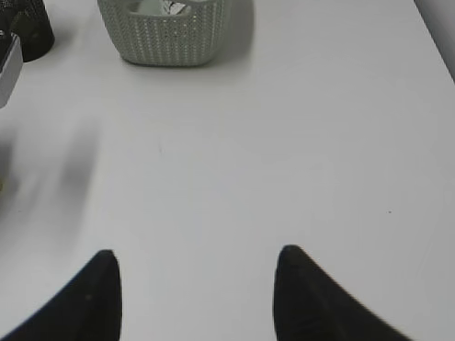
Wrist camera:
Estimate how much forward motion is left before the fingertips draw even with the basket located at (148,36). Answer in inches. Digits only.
16.2
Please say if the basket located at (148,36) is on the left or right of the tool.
left
